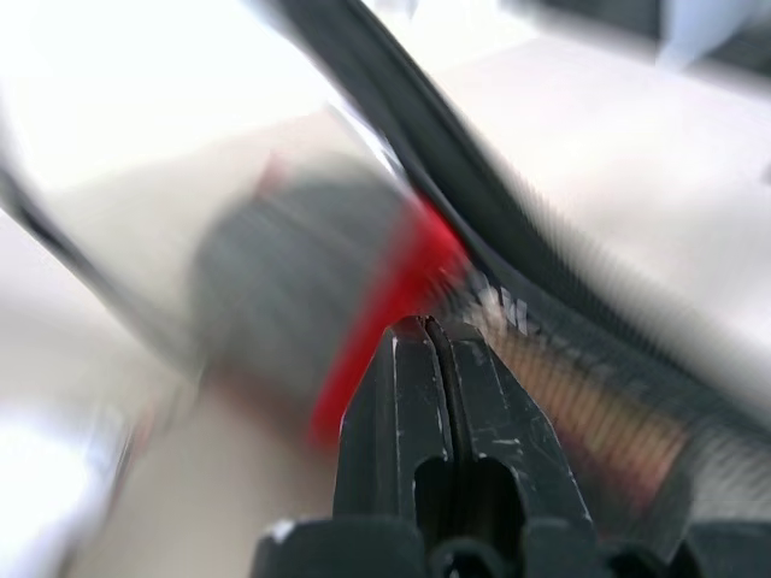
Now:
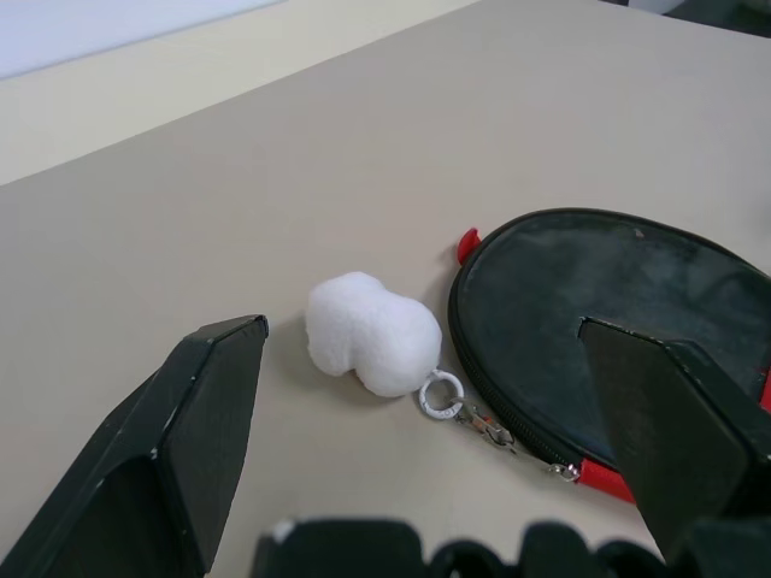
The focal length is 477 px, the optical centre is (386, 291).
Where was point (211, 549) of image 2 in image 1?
on the gripper
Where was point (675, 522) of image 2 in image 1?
on the gripper
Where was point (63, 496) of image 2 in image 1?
on the gripper
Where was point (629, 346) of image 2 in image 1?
on the gripper
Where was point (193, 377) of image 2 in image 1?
on the gripper
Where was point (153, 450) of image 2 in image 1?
on the gripper
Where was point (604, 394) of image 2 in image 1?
on the gripper
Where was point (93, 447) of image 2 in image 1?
on the gripper
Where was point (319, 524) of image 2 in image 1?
on the gripper
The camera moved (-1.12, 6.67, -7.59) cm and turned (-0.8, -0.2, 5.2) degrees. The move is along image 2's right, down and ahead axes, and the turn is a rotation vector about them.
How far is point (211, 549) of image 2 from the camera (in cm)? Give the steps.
In image 1: it moves with the camera, so can't triangulate
Depth: about 7.0 cm
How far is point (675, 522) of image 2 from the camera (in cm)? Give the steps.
In image 1: it moves with the camera, so can't triangulate
Depth: about 7.1 cm
